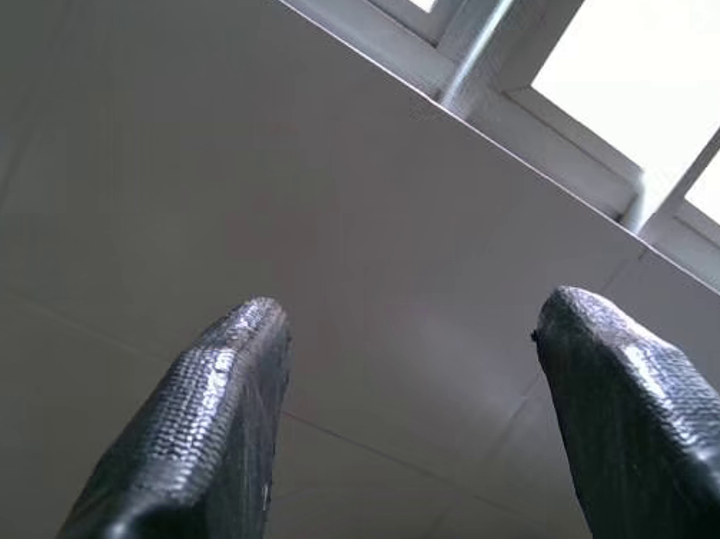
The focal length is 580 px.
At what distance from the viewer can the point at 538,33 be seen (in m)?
0.460

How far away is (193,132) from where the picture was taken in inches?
14.03

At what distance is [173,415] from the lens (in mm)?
65

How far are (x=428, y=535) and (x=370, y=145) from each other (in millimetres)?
327

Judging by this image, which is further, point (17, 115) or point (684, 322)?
point (684, 322)

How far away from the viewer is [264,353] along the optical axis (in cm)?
8.4

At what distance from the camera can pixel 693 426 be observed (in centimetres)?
6.2

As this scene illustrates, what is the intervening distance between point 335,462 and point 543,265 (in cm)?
21.7

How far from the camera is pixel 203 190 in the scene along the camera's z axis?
36.8cm

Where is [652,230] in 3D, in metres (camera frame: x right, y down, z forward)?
(0.247, -0.033, 0.488)

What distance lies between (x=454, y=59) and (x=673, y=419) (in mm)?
431

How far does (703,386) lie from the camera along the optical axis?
0.068 m

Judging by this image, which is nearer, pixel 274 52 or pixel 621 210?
pixel 274 52

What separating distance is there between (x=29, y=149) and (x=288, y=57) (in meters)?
0.165

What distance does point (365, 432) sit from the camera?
0.444 meters

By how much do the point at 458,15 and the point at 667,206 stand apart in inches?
9.23

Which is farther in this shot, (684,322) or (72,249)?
(684,322)

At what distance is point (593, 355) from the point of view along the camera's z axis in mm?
80

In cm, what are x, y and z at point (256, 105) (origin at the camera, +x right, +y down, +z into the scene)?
(-6.3, -10.1, 35.6)

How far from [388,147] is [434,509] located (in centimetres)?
29.8

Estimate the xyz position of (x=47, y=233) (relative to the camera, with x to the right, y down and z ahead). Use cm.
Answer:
(-19.7, -2.3, 36.7)
